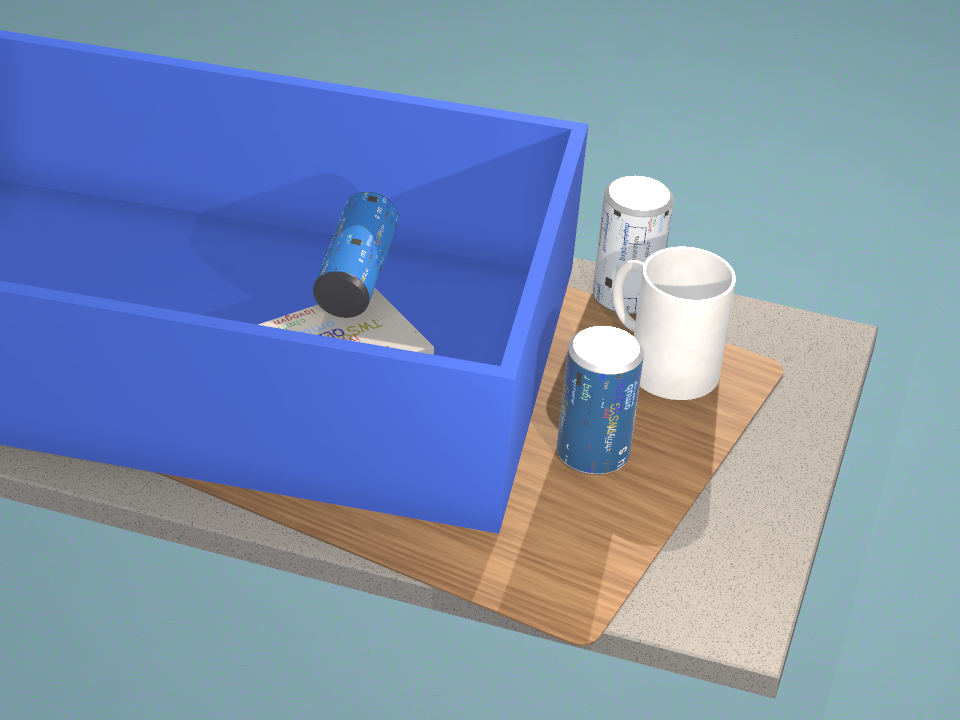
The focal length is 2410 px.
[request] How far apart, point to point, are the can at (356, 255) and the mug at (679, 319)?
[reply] 0.30 m.
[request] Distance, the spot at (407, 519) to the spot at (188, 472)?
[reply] 0.20 m.
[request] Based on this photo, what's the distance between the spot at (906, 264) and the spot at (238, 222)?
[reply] 1.43 m.
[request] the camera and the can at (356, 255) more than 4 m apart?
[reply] No.
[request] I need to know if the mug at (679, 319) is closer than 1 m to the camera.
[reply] No.
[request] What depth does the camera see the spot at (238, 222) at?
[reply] 2.40 m.
